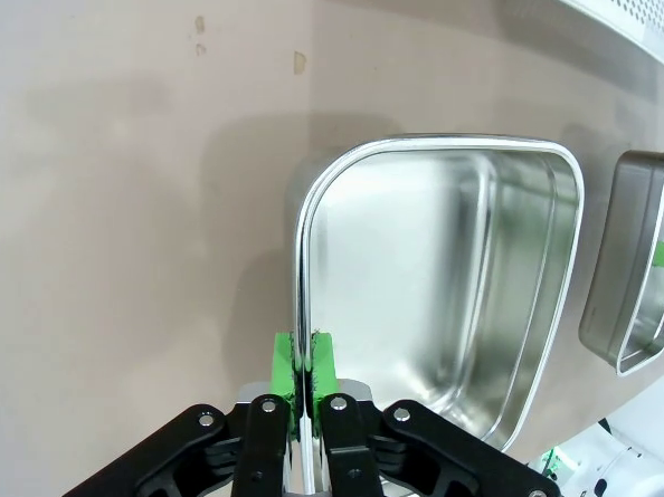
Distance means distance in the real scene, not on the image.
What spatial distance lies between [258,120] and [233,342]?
0.435 feet

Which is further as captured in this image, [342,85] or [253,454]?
[342,85]

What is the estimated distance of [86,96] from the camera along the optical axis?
0.175 m

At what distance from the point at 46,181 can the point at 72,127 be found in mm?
32

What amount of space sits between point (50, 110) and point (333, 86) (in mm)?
159

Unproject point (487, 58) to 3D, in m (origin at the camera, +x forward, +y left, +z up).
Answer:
(0.252, -0.111, 0.135)

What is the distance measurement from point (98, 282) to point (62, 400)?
0.090 m

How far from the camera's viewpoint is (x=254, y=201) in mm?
223

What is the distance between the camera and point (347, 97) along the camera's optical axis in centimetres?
22.6

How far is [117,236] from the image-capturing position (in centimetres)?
20.1

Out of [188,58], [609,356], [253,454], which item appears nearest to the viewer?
[253,454]

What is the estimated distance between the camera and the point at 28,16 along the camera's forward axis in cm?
14.8

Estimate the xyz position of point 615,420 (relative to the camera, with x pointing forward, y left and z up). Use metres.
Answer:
(0.730, -0.671, -0.404)

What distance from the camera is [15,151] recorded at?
16.7 centimetres

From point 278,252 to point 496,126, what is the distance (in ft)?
0.585

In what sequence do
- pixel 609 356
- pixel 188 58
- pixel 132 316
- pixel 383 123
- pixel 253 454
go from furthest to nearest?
pixel 609 356 > pixel 383 123 > pixel 132 316 > pixel 188 58 > pixel 253 454

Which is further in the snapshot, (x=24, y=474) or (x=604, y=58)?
(x=604, y=58)

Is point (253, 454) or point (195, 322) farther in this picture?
point (195, 322)

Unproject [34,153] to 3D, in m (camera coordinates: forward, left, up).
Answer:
(0.172, 0.159, 0.051)

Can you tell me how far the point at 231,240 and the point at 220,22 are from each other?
0.122m

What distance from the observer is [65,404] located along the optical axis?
21.0cm

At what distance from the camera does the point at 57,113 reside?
0.171 metres

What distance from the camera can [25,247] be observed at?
0.181 m
